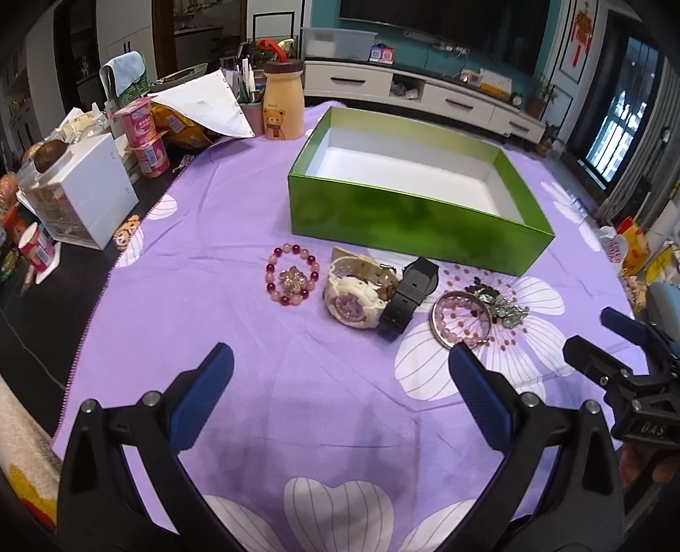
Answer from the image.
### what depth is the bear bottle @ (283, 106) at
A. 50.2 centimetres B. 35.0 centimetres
B.

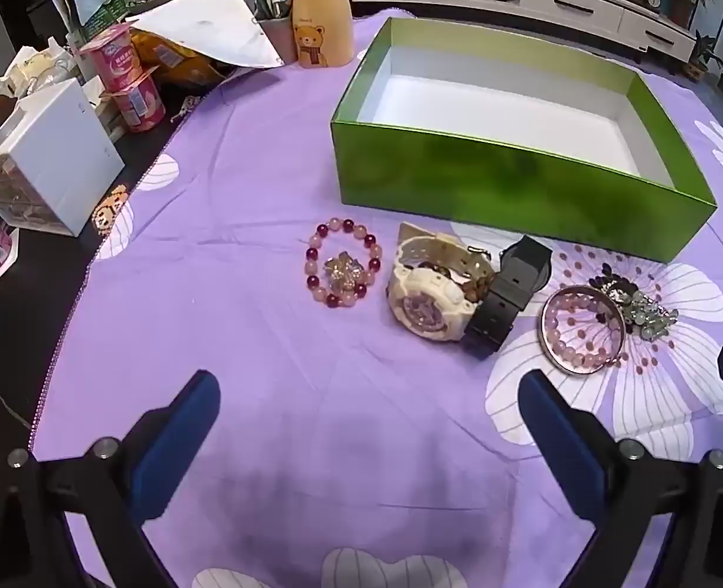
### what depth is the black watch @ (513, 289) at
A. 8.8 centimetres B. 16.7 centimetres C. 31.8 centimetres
B.

